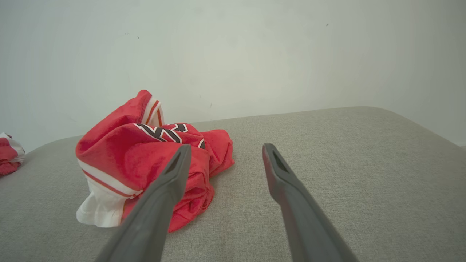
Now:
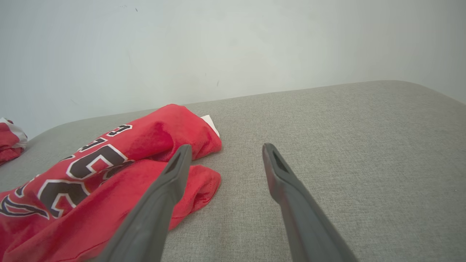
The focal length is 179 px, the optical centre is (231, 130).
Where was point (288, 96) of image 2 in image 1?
[274, 119]
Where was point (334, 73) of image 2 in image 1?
[317, 98]
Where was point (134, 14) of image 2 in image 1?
[136, 41]
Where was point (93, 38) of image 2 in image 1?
[96, 60]
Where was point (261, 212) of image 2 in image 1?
[245, 223]
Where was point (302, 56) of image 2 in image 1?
[287, 83]
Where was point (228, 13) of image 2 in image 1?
[222, 44]
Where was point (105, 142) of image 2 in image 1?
moved
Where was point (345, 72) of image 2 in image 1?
[326, 98]
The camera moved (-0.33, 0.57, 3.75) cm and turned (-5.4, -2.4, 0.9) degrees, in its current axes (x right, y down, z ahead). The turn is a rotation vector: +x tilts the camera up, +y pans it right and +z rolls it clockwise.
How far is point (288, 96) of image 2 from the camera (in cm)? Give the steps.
In image 1: (274, 119)
Lens distortion: small
Corrected for the turn = (274, 119) rotated by (5.4, 2.4, -0.9) degrees = (282, 101)
Disparity in x = 282 - 288 = -6 px, too small to triangulate
Depth by eye ≈ 39.3 cm
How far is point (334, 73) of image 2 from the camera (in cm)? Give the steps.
In image 1: (317, 98)
Lens distortion: small
Corrected for the turn = (317, 98) rotated by (5.4, 2.4, -0.9) degrees = (328, 78)
Disparity in x = 328 - 334 = -6 px, too small to triangulate
Depth by eye ≈ 53.8 cm
